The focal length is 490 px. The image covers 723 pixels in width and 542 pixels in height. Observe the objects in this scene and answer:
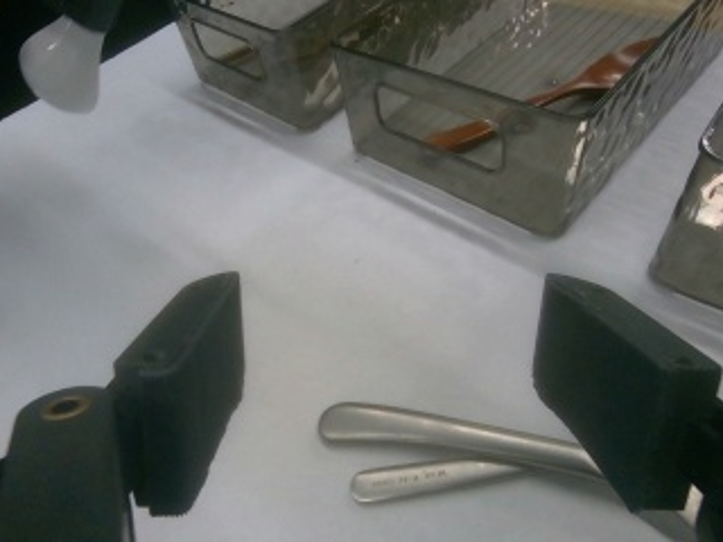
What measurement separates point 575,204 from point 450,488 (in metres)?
0.15

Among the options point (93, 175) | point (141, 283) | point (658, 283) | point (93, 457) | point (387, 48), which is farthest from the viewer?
point (93, 175)

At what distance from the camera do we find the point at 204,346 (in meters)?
0.07

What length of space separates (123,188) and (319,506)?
267 mm

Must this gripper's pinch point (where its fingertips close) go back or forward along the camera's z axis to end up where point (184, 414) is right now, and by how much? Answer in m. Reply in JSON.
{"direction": "back", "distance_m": 0.046}

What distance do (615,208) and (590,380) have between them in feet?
0.71

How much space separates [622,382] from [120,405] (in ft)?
0.24

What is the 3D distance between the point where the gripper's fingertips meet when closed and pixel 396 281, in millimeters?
150

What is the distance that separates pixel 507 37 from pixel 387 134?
168mm

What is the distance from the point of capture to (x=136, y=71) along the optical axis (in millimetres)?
457

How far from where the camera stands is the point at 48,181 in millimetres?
367

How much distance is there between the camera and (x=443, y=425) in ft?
0.66

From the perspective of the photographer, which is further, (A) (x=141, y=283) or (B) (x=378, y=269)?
(A) (x=141, y=283)

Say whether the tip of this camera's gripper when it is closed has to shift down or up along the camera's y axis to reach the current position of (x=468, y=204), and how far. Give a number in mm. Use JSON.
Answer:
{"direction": "up", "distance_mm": 45}

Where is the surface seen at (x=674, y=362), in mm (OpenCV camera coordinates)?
(43, 12, 68)

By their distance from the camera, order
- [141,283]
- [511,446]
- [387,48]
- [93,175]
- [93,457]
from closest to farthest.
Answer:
[93,457] < [511,446] < [141,283] < [387,48] < [93,175]

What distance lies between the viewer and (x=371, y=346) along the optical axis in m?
0.24

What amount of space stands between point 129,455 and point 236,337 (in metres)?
0.03

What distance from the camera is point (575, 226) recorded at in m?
0.27

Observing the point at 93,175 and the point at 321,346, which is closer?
the point at 321,346

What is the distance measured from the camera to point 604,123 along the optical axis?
8.78 inches

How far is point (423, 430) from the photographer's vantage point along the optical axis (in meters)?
0.20

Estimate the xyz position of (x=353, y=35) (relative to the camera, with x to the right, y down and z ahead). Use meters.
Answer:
(-0.005, -0.140, 0.289)

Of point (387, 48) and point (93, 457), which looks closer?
point (93, 457)

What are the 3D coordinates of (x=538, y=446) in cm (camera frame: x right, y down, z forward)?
(6.8, 6.8, 19.1)

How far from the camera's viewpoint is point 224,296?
0.09m

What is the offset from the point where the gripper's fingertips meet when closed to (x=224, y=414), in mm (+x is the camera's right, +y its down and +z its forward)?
(-29, 18, -28)
